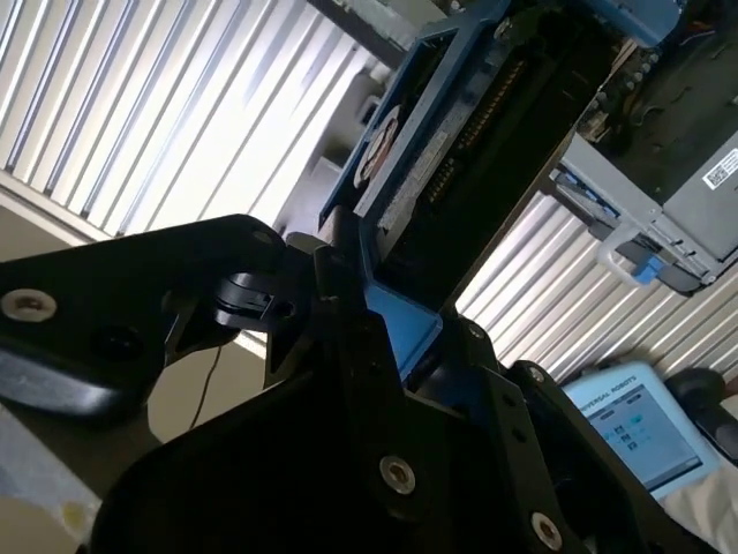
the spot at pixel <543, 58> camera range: 11.3 centimetres
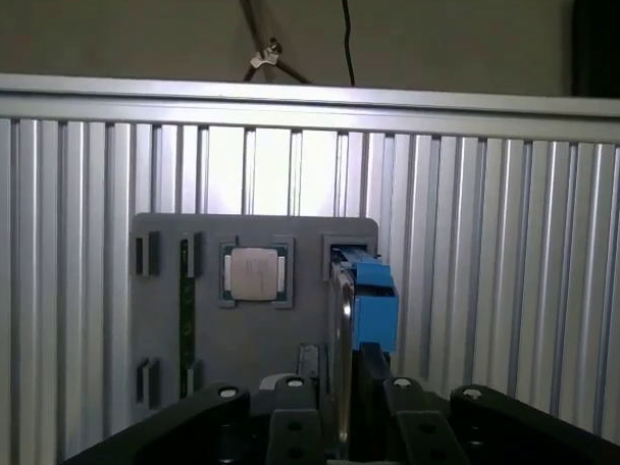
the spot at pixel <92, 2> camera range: 107.4 centimetres
